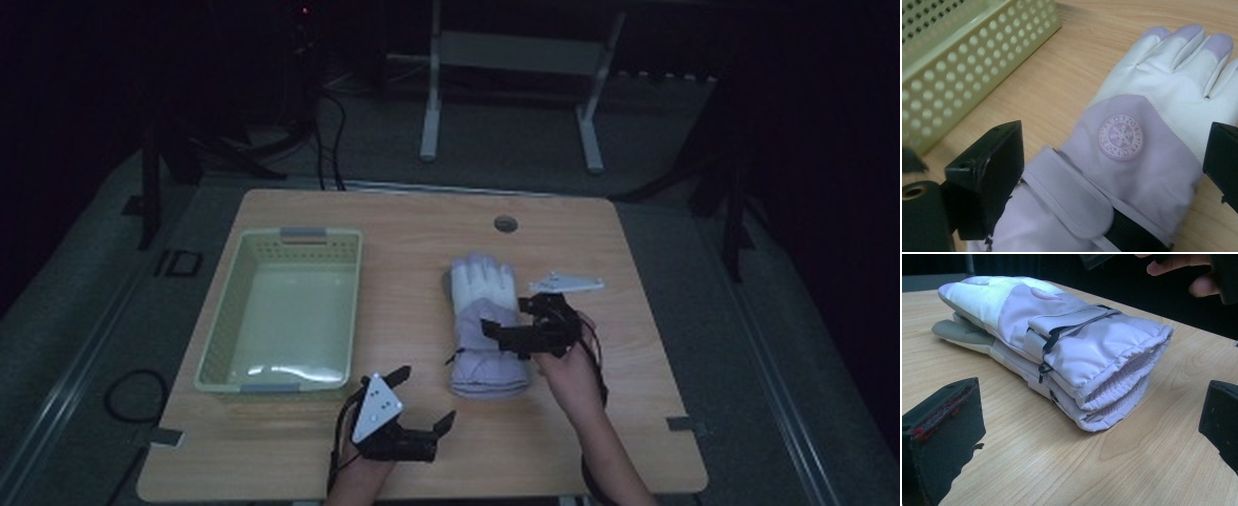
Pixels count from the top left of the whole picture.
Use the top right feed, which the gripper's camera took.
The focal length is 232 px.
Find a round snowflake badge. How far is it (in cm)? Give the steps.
Position in the image: (1120, 136)
Edge pixels: (1120, 115), (1120, 160)
Span in pixels = 160 − 115 = 45 px
True span ≈ 2.8 cm
Distance from the camera = focal length × true span ÷ span in pixels = 232 × 2.8 ÷ 45 = 14.4 cm
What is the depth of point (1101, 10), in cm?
36.7
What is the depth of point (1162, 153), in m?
0.140
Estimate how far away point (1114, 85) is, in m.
0.173
